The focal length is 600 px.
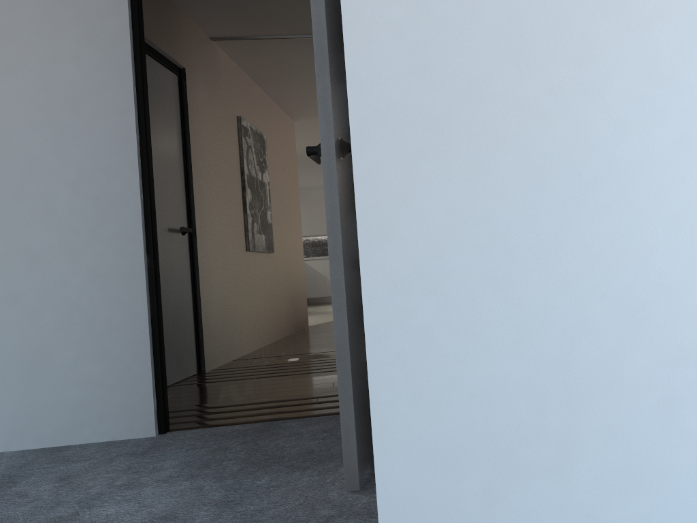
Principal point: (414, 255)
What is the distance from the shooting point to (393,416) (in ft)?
3.45

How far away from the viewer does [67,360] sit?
2391 millimetres

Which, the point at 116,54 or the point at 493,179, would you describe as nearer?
the point at 493,179

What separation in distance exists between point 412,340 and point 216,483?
1095mm

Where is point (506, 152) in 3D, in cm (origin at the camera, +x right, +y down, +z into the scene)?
(16, -18, 105)

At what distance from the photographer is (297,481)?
5.77 feet

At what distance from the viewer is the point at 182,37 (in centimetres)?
412

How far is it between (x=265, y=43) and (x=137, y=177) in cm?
276

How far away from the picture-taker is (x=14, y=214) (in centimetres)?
239

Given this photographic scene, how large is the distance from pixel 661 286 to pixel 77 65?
2.42m

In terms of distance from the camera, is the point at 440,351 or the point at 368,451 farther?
the point at 368,451

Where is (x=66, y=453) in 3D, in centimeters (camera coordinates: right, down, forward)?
(-131, 75, 226)

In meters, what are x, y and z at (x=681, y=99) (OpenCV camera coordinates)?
(0.47, -0.27, 1.04)

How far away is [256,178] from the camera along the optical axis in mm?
5465

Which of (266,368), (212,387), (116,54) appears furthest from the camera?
(266,368)

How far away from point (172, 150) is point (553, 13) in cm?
341

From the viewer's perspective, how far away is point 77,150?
95.3 inches

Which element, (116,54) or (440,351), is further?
(116,54)

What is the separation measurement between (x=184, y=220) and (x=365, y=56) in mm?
3296

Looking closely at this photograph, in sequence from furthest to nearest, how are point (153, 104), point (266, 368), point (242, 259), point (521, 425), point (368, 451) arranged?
point (242, 259) → point (266, 368) → point (153, 104) → point (368, 451) → point (521, 425)

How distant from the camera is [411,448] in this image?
1.05m

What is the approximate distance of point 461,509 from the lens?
104 centimetres

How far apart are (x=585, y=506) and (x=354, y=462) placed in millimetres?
776
